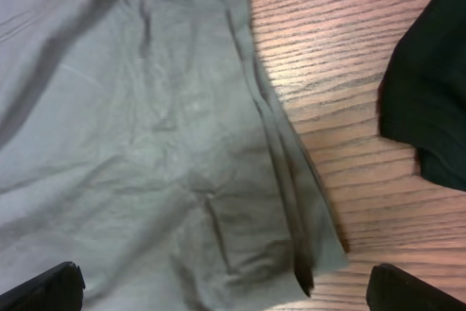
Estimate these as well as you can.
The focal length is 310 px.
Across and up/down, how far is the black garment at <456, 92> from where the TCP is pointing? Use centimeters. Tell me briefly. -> Needs 13.0cm right and 3.8cm up to point at the black garment at <456, 92>.
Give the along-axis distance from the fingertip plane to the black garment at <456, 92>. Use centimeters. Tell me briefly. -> Approx. 10.3cm.
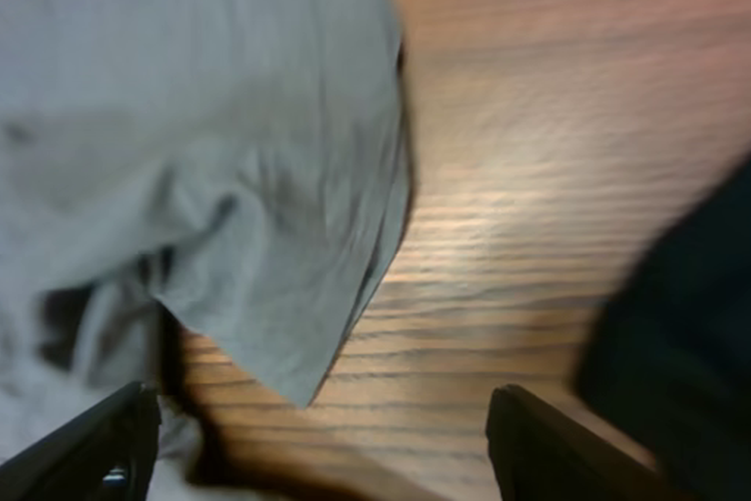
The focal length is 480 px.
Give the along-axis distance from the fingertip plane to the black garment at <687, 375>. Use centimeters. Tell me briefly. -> Approx. 4.4cm.
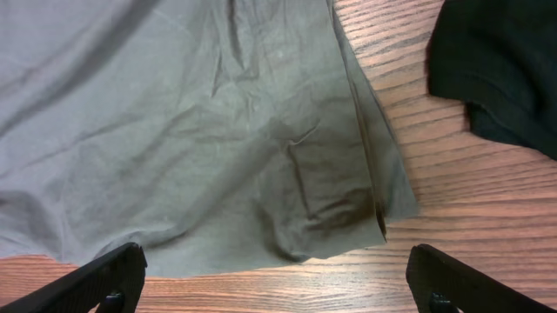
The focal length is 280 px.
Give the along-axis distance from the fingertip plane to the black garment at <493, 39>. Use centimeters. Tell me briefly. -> Approx. 10.1cm.
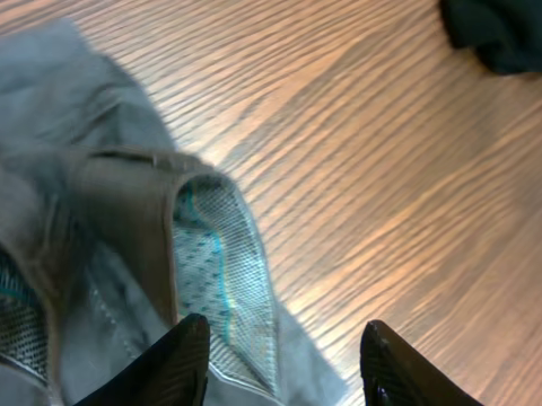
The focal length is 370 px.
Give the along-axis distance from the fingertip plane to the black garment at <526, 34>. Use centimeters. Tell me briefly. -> Approx. 24.7cm.
